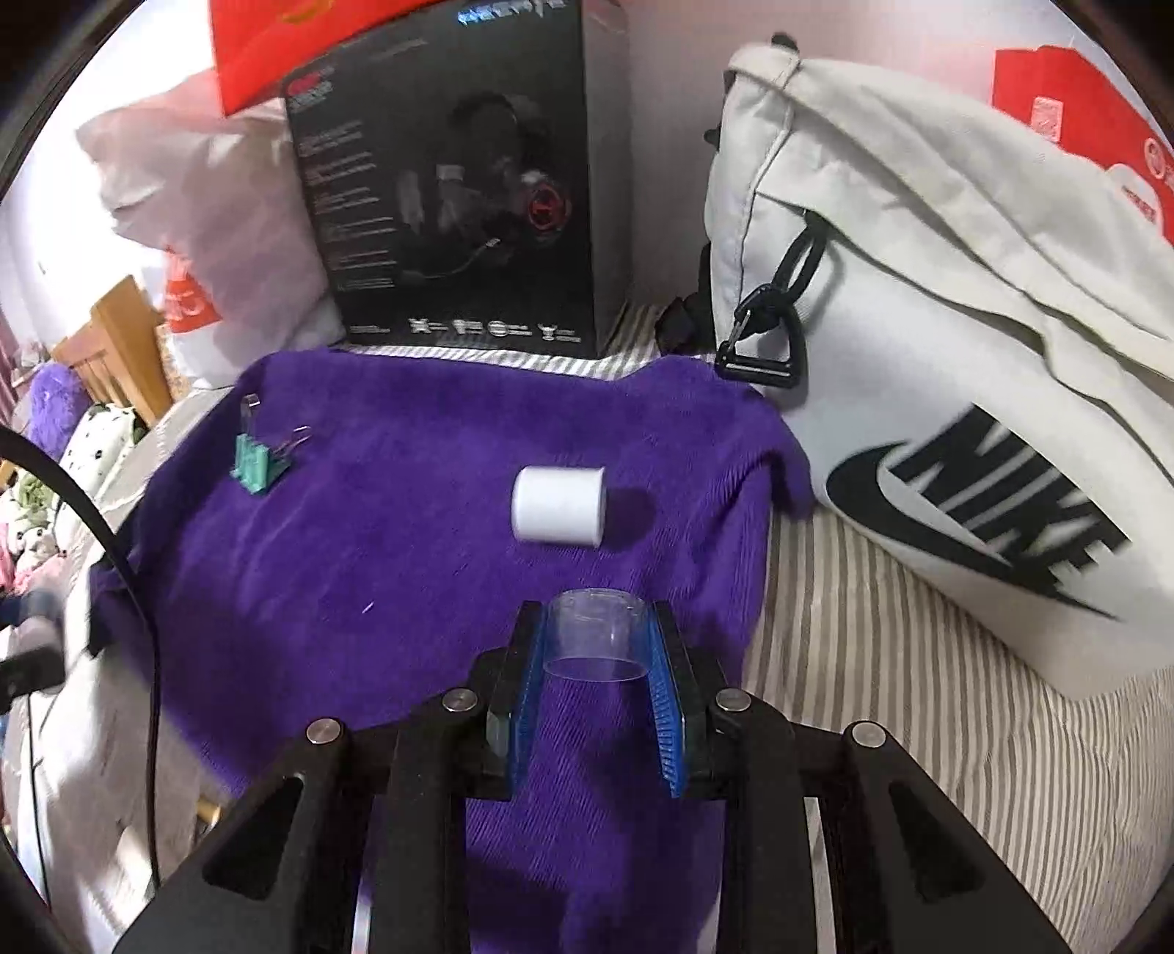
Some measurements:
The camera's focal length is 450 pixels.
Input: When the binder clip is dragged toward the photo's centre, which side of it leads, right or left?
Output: right
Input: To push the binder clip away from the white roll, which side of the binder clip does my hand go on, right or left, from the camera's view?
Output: right
